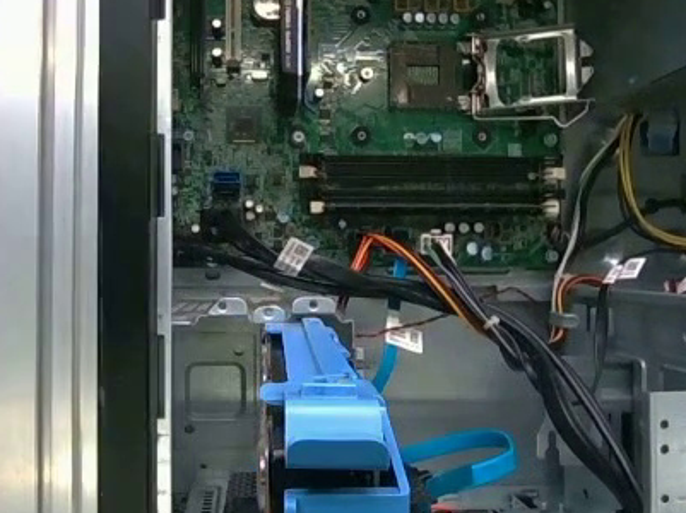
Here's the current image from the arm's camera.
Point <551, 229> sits 42.9 centimeters from the camera.
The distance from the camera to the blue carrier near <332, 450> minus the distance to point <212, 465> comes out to -30.1 centimeters.
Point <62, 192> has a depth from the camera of 41.0 centimeters.
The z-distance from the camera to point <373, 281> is 35.1 centimeters.
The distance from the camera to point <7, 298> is 40.5 centimeters.
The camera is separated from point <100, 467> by 24.3 centimeters.
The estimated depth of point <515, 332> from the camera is 37.1 centimeters.
